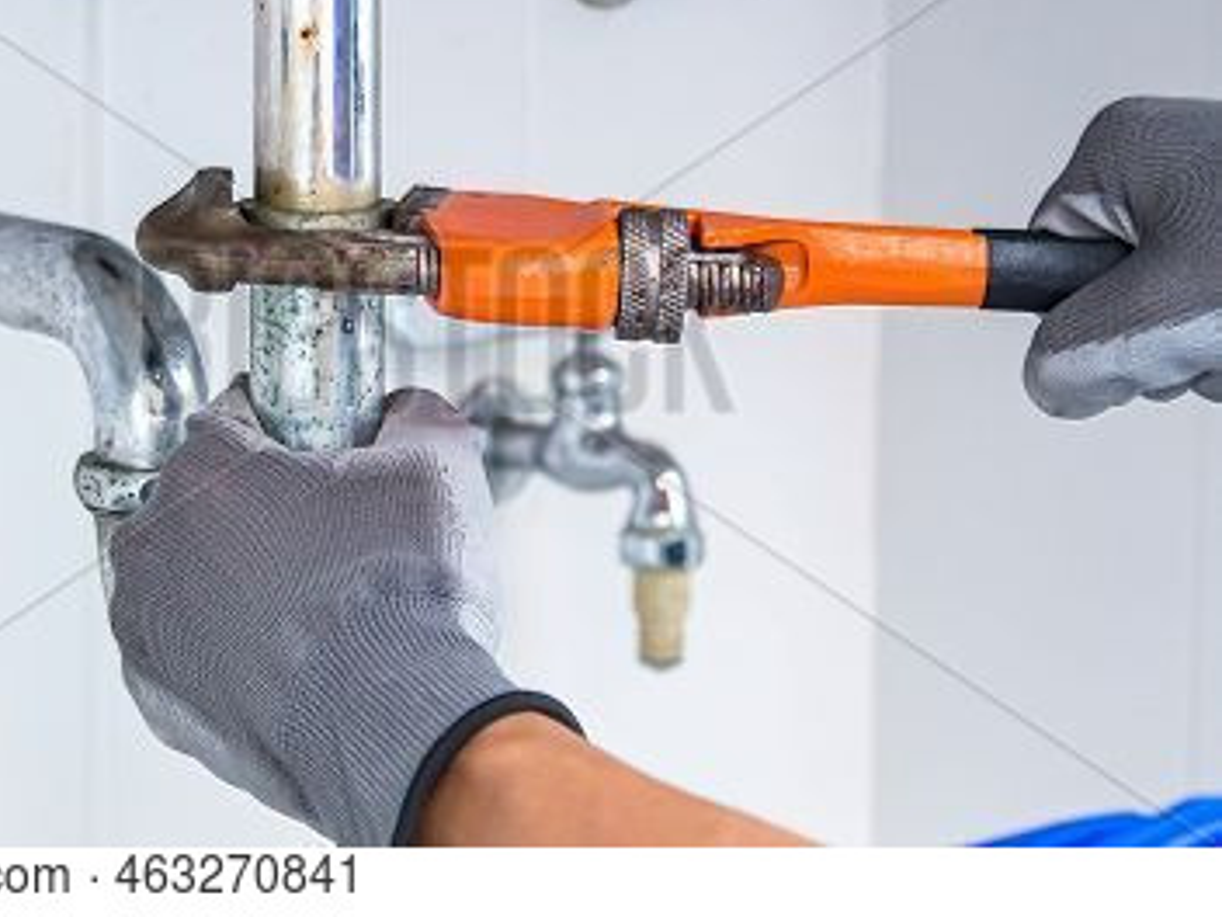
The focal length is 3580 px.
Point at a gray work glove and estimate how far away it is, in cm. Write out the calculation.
Location: (317, 613)
Edge pixels: (237, 383), (397, 842)
Apparent size = √((397 − 237)² + (842 − 383)²) = 486 px
Physical size ≈ 13.0 cm
Distance from the camera = focal length × physical size ÷ apparent size = 3580 × 13.0 ÷ 486 = 95.8 cm
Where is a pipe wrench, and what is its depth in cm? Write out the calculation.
Location: (605, 262)
Edge pixels: (140, 241), (1126, 255)
Apparent size = √((1126 − 140)² + (255 − 241)²) = 986 px
Physical size ≈ 26.2 cm
Distance from the camera = focal length × physical size ÷ apparent size = 3580 × 26.2 ÷ 986 = 95.1 cm
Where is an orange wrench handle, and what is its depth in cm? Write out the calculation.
Location: (810, 262)
Edge pixels: (435, 248), (1116, 262)
Apparent size = √((1116 − 435)² + (262 − 248)²) = 681 px
Physical size ≈ 18.4 cm
Distance from the camera = focal length × physical size ÷ apparent size = 3580 × 18.4 ÷ 681 = 96.7 cm
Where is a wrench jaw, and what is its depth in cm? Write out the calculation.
Location: (414, 258)
Edge pixels: (144, 230), (782, 286)
Apparent size = √((782 − 144)² + (286 − 230)²) = 640 px
Physical size ≈ 17.0 cm
Distance from the camera = focal length × physical size ÷ apparent size = 3580 × 17.0 ÷ 640 = 95.1 cm
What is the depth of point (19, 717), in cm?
120.0
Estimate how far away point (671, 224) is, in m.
0.955
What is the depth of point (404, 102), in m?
1.317
